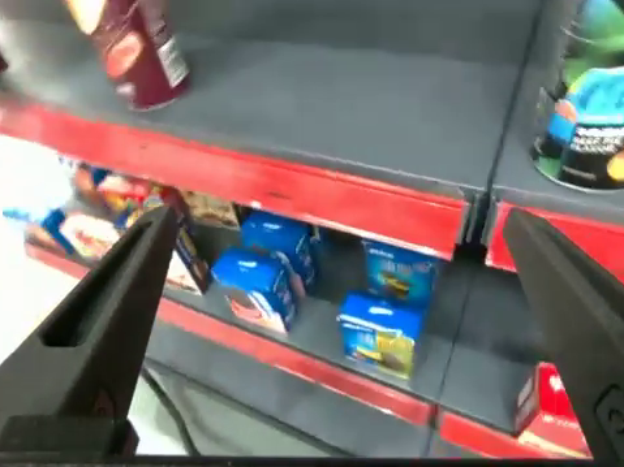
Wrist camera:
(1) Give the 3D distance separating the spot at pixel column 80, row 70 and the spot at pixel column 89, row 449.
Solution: 464 mm
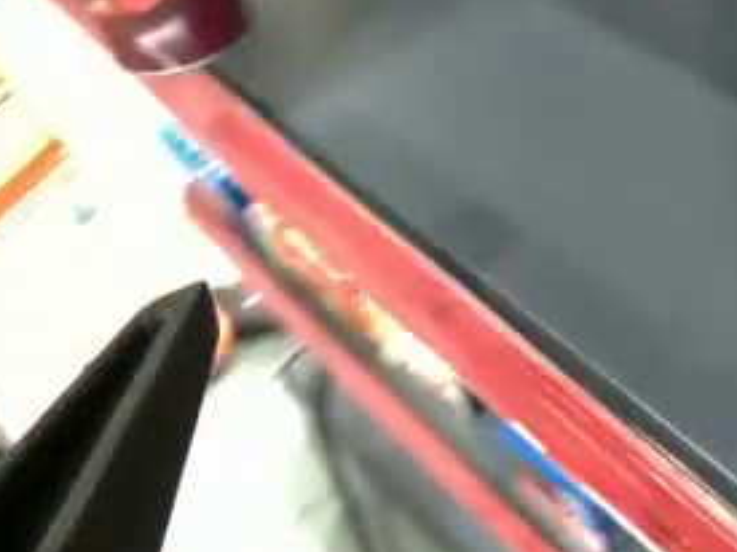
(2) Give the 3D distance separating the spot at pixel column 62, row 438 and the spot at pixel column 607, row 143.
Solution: 321 mm
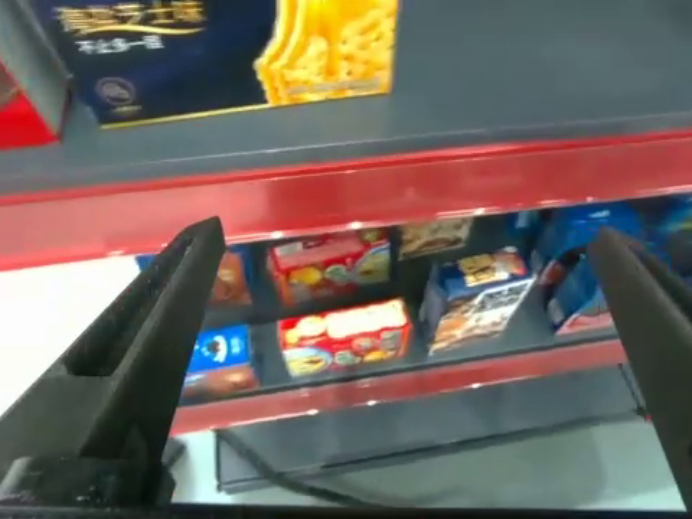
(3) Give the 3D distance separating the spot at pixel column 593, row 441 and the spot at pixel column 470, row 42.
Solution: 1094 mm
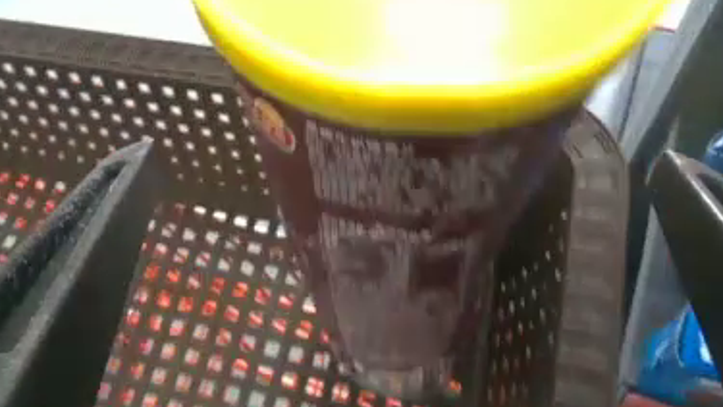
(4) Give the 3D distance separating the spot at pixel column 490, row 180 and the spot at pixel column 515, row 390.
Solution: 147 mm
